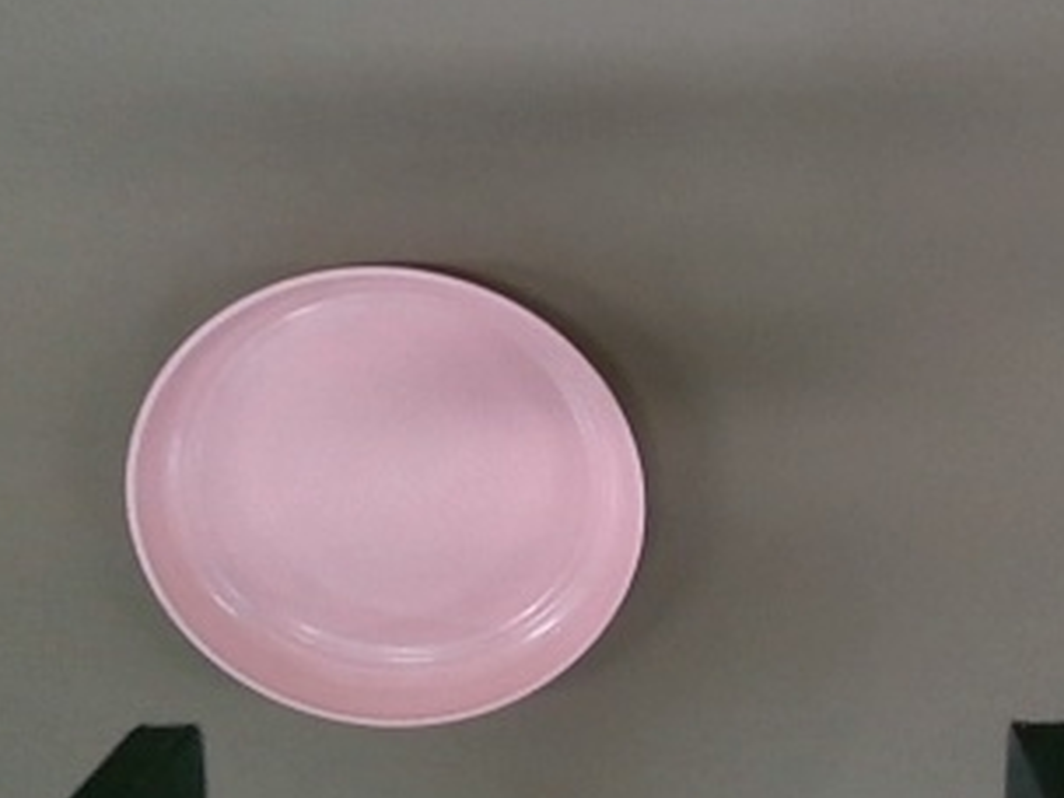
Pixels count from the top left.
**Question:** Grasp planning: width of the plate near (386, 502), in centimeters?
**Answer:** 19.5 centimeters

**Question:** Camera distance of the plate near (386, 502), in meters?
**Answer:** 0.547 meters

